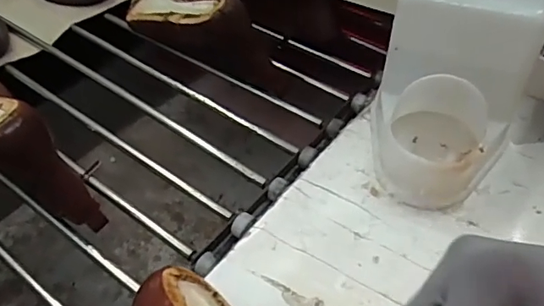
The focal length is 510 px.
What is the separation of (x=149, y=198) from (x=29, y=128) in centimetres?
30.0

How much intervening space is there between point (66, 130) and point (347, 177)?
18.73 inches

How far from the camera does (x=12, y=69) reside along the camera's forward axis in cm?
70.2

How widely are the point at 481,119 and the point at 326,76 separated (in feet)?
0.735

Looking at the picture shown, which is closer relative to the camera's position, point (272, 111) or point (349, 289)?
point (349, 289)

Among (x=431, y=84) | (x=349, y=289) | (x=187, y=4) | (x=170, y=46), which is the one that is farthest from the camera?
(x=170, y=46)

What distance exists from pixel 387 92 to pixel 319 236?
0.575 ft

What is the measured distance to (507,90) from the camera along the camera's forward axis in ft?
1.617

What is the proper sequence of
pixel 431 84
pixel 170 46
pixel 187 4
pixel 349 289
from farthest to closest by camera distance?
pixel 170 46 > pixel 187 4 > pixel 431 84 > pixel 349 289

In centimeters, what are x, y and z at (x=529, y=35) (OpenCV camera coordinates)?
(22.7, -10.4, 46.0)

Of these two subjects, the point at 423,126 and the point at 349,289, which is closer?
the point at 349,289

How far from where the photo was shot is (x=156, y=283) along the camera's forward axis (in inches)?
12.75

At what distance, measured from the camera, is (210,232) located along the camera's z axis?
712 millimetres

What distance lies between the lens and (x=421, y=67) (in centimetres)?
51.0

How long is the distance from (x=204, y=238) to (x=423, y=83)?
0.369 meters

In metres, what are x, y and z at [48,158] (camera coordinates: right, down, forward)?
(-0.211, 0.005, 0.480)

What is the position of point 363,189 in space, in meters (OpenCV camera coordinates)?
(0.090, 0.036, 0.511)

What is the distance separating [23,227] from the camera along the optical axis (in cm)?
71.2

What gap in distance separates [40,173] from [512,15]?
451mm

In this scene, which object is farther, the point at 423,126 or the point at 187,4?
the point at 187,4

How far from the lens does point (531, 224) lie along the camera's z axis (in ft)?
1.578

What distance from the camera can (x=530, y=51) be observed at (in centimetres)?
46.8
